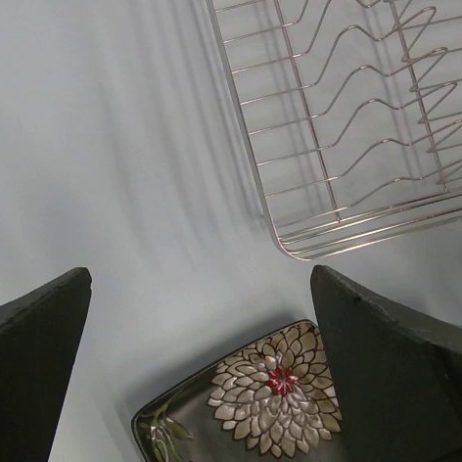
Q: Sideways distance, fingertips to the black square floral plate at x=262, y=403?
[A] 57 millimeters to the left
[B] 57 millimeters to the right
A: [B] 57 millimeters to the right
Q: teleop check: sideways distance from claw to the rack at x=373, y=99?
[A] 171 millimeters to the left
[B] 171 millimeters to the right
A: [B] 171 millimeters to the right
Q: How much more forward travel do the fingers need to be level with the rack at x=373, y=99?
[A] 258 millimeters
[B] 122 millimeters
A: [A] 258 millimeters
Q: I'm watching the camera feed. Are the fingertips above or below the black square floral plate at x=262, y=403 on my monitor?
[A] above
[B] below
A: [A] above
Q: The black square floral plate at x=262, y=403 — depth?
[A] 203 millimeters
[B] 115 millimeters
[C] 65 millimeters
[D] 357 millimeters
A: [D] 357 millimeters
